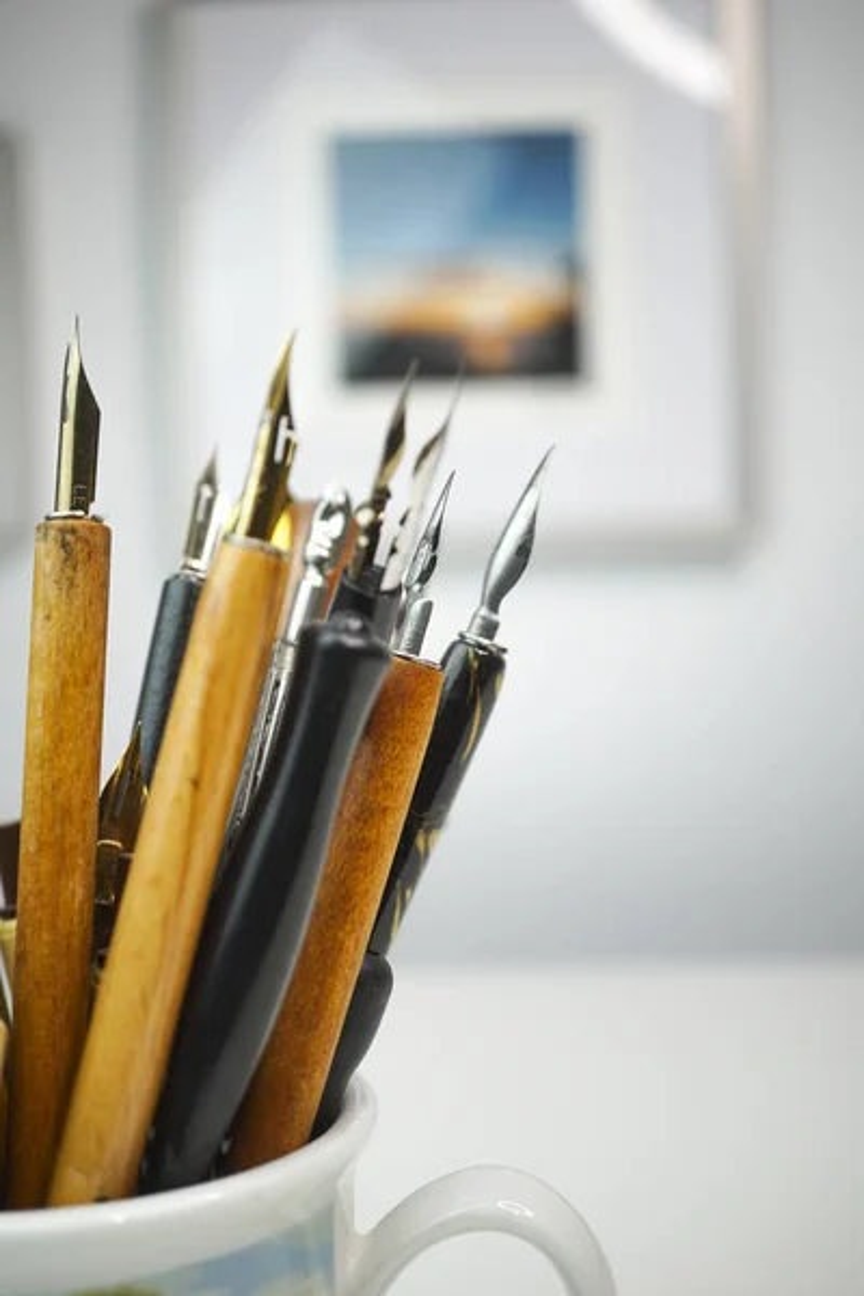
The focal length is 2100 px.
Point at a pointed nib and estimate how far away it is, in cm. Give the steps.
Location: (271, 461)
Edges: (255, 538), (292, 333)
Apparent size = sqrt((292 - 255)^2 + (538 - 333)^2) = 208 px
Physical size: about 3.0 cm
Depth = focal length * physical size / apparent size = 2100 * 3.0 / 208 = 30.3 cm
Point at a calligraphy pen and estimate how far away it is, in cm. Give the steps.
Location: (178, 837)
Edges: (87, 1199), (281, 370)
Apparent size = sqrt((281 - 87)^2 + (1199 - 370)^2) = 851 px
Physical size: about 11.8 cm
Depth = focal length * physical size / apparent size = 2100 * 11.8 / 851 = 29.1 cm
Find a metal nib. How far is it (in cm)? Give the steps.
Location: (381, 484)
Edges: (355, 579), (415, 361)
Apparent size = sqrt((415 - 355)^2 + (579 - 361)^2) = 226 px
Physical size: about 3.3 cm
Depth = focal length * physical size / apparent size = 2100 * 3.3 / 226 = 30.7 cm
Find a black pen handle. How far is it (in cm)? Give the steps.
Location: (264, 901)
Edges: (169, 1186), (355, 616)
Apparent size = sqrt((355 - 169)^2 + (1186 - 616)^2) = 600 px
Physical size: about 8.4 cm
Depth = focal length * physical size / apparent size = 2100 * 8.4 / 600 = 29.4 cm
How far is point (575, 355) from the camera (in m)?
1.295
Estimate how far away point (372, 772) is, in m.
0.312
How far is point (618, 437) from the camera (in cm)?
128.9
